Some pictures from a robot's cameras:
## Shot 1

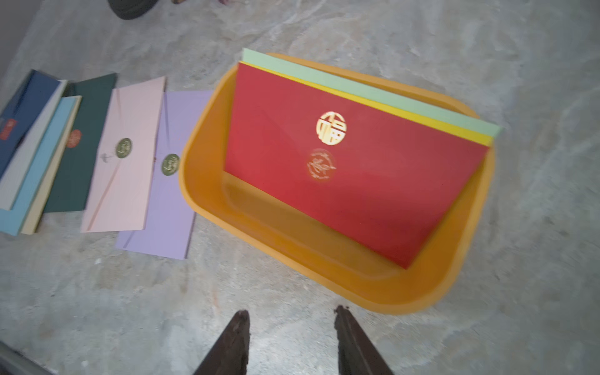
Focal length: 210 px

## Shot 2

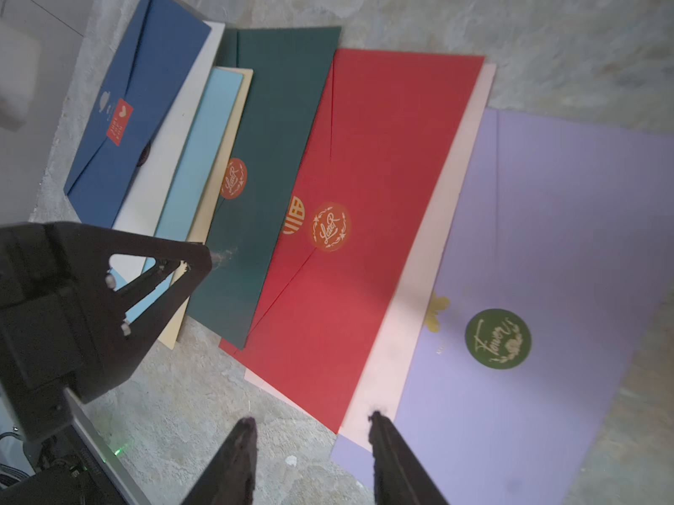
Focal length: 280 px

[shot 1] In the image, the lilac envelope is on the left.
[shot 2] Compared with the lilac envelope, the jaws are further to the left in the image.
